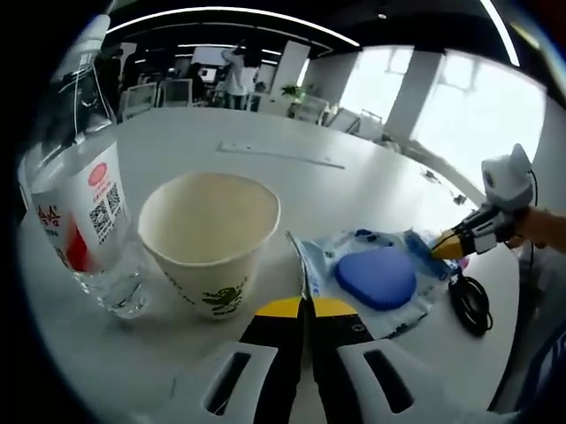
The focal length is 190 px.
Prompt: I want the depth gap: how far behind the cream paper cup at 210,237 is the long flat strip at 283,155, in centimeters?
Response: Around 27.5 centimetres.

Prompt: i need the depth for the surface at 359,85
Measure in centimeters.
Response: Around 309.6 centimetres.

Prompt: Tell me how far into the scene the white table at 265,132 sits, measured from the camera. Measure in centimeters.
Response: Around 51.3 centimetres.

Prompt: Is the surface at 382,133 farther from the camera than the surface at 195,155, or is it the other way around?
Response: The surface at 382,133.

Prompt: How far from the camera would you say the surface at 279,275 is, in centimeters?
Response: Around 15.7 centimetres.

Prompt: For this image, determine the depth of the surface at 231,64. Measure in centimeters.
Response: Around 162.6 centimetres.

